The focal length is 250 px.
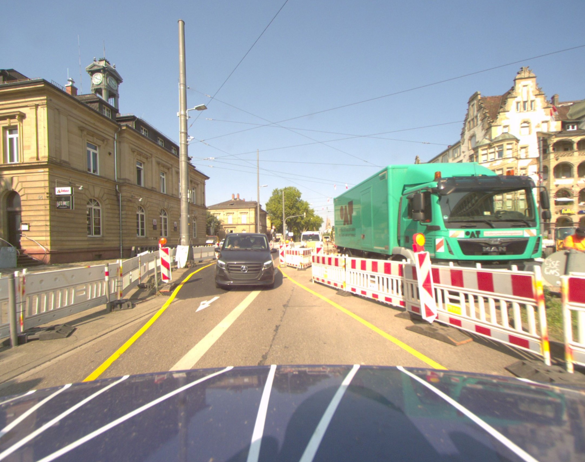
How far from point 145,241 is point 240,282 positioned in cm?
1753

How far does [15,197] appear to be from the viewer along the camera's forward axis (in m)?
14.2

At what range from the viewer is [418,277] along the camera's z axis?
402 cm

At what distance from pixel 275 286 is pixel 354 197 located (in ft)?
15.1

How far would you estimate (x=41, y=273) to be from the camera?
10.6 m

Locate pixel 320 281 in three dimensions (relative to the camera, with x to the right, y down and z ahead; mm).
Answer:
(906, 1711, 8337)

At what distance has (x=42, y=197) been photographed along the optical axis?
1306cm

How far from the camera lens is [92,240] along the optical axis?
1578 cm

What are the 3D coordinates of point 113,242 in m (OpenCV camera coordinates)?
(-13.51, 0.90, 17.55)

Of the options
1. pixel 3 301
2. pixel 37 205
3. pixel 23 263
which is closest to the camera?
pixel 3 301

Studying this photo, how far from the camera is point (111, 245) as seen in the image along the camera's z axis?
17.4 metres

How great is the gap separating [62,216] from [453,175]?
755 inches

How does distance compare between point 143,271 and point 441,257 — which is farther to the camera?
point 143,271

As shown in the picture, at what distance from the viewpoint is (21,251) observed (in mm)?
13005

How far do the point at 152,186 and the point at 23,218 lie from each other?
377 inches

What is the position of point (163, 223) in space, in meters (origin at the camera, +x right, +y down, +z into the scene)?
(-12.81, -0.75, 23.47)

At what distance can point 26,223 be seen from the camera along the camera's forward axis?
13.2 metres

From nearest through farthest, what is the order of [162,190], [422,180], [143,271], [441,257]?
[441,257]
[422,180]
[143,271]
[162,190]

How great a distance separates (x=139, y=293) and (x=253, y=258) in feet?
12.4

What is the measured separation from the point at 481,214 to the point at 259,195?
27.6 meters

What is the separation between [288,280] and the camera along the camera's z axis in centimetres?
1020

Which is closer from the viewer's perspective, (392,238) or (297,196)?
(392,238)
